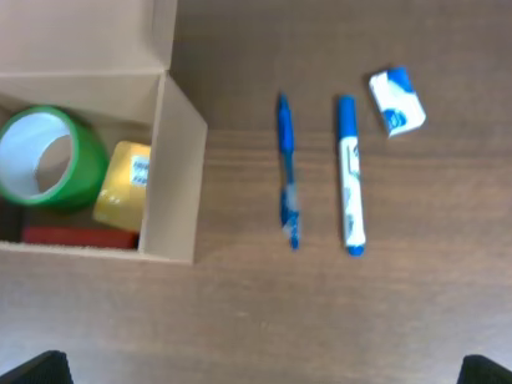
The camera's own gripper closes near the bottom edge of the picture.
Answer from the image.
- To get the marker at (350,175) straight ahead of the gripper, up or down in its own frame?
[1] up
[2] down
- 2
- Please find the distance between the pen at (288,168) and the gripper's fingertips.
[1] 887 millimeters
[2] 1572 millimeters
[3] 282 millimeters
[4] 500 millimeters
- 3
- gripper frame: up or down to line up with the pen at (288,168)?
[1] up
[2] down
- 2
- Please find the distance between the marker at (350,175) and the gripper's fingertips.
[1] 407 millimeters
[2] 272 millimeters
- 2
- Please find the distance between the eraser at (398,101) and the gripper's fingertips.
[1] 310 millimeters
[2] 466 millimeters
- 1
